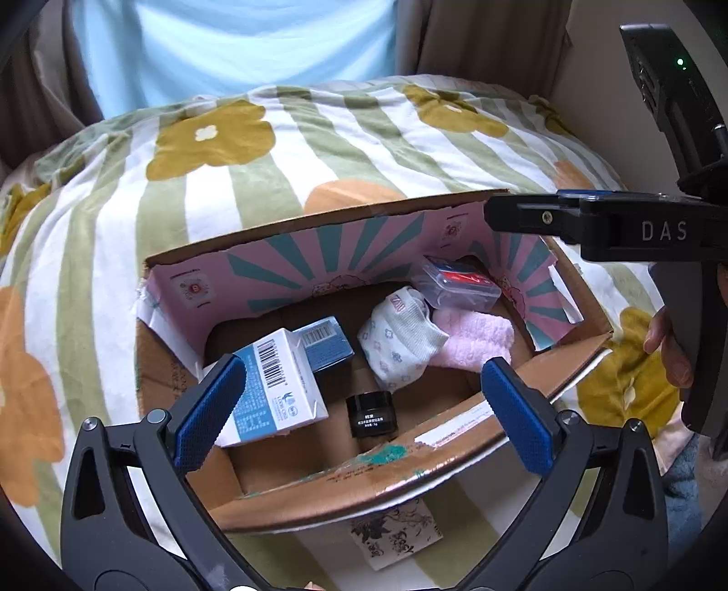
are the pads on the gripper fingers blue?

Yes, both are blue.

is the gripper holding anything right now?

No, its jaws are open with nothing gripped between the blue pads.

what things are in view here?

An open cardboard box with small cartons, a black jar, a patterned white fabric item, a fluffy pink item and a clear plastic case, all on a bed with floral striped bedding.

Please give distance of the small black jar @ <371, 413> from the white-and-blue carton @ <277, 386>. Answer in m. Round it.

0.07

